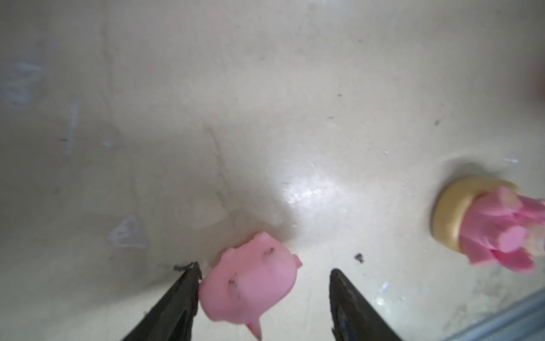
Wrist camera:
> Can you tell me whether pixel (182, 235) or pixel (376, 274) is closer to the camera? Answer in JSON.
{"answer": "pixel (182, 235)"}
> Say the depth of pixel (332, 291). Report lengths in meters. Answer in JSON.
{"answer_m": 0.093}
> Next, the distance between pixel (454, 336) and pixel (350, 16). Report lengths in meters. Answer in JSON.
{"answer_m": 0.261}
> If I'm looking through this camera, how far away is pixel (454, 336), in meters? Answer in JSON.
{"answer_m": 0.190}
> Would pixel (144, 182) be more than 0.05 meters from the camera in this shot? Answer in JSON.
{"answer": true}
